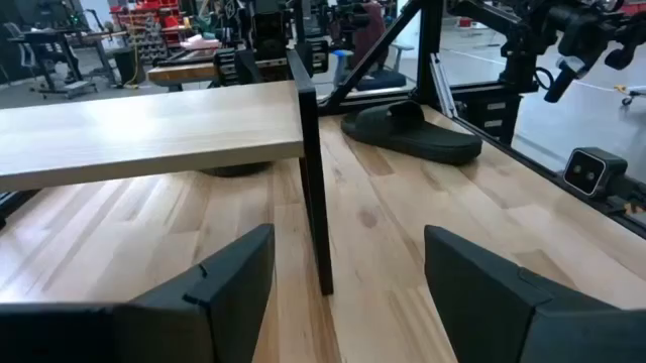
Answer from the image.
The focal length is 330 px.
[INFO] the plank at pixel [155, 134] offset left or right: 141 mm left
